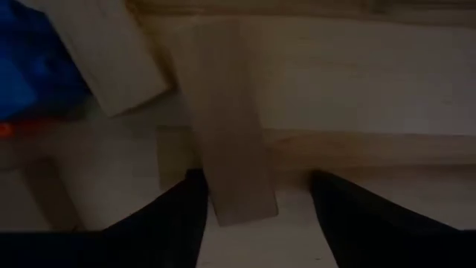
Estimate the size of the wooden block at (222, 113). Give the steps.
True span ~ 7.6 cm
Edges: (203, 24), (245, 220)
Span in the image = sqrt((245 - 203)**2 + (220 - 24)**2) = 200 px
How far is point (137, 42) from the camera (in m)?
0.074
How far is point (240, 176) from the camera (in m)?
0.094
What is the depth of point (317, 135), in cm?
9.6
